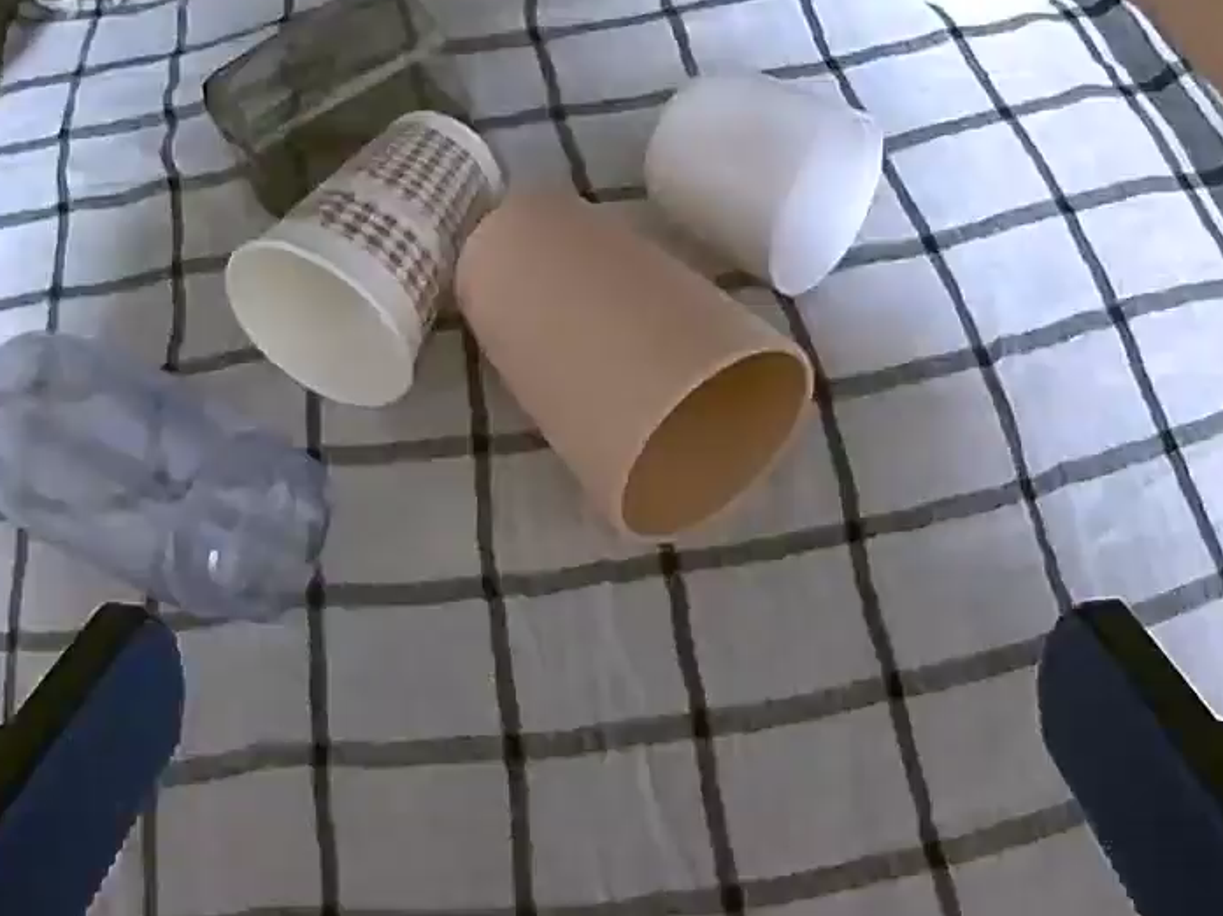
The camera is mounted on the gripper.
If the image were mistakenly rotated a full 360 degrees, which side of centre would the patterned paper cup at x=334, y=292 land on, right or left?
Answer: left
Would shoving the patterned paper cup leftward bring it closer to the middle of the picture?
Answer: no
